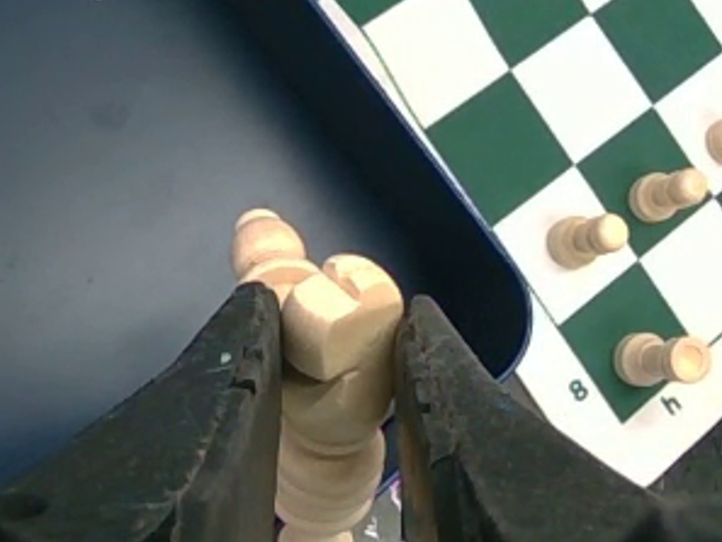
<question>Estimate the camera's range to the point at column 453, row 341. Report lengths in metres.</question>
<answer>0.12 metres</answer>
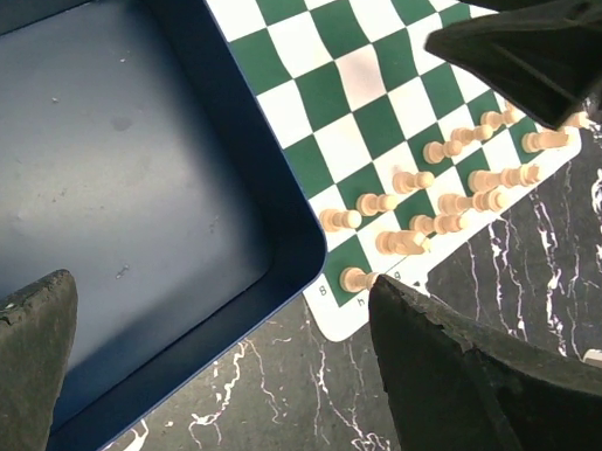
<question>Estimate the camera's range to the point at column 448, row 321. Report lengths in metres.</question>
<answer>0.11 metres</answer>
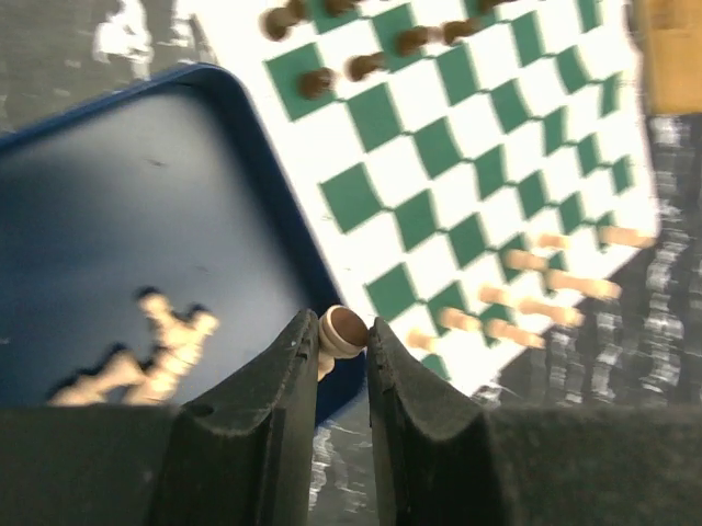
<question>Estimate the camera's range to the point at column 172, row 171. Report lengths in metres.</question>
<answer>0.24 metres</answer>
